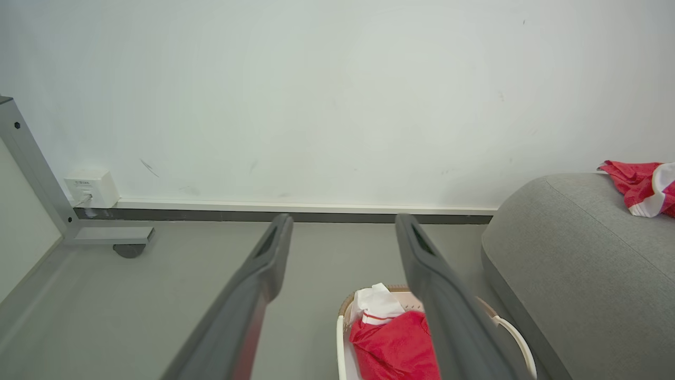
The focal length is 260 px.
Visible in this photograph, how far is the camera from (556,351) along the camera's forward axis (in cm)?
45.7

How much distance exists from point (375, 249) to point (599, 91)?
77.2 centimetres

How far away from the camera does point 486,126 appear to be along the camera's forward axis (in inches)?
27.88

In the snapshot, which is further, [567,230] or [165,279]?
[165,279]

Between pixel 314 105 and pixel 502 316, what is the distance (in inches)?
27.21

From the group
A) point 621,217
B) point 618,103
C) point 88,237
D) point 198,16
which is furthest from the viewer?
point 618,103

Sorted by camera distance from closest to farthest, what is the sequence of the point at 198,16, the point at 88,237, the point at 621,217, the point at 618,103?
1. the point at 621,217
2. the point at 198,16
3. the point at 88,237
4. the point at 618,103

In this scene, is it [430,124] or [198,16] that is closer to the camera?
[198,16]

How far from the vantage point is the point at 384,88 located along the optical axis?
620mm

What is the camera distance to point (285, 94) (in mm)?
601

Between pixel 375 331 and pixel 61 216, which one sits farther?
pixel 61 216

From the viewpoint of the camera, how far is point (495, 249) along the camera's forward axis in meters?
0.620

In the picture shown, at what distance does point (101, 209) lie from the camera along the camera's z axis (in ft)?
2.269

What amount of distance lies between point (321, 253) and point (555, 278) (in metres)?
0.525

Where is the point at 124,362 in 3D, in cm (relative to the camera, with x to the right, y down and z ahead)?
(-39.6, 29.8, 45.6)

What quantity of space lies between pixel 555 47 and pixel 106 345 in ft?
3.894

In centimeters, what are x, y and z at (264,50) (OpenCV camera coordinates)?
(-15.7, -32.4, 54.4)

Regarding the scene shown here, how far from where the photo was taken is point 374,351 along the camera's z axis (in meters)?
0.433

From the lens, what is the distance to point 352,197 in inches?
31.45

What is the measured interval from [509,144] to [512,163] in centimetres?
7.5

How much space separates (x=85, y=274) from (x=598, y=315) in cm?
104.0

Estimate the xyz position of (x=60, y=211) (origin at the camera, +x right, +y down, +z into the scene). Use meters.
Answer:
(-0.616, 0.022, 0.541)

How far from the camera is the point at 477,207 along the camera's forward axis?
888mm
